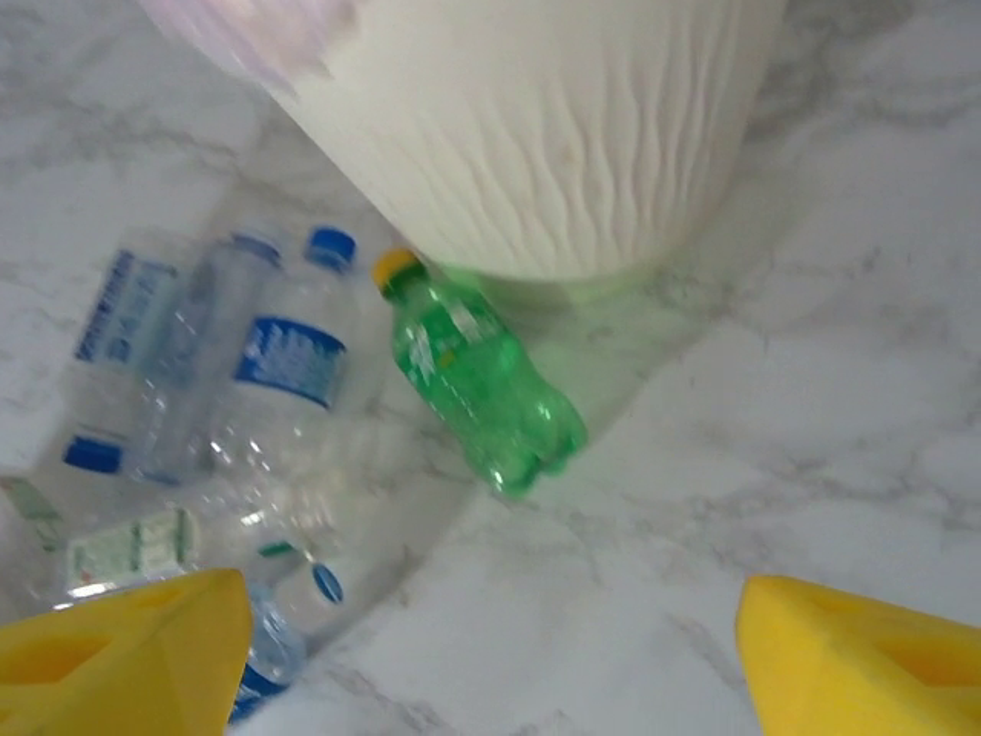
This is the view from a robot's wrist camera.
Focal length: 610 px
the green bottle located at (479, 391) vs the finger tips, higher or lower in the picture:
higher
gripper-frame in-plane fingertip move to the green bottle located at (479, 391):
left 0.3in, down 2.5in
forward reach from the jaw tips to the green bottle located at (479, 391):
8.0in
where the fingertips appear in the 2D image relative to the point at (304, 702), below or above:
above
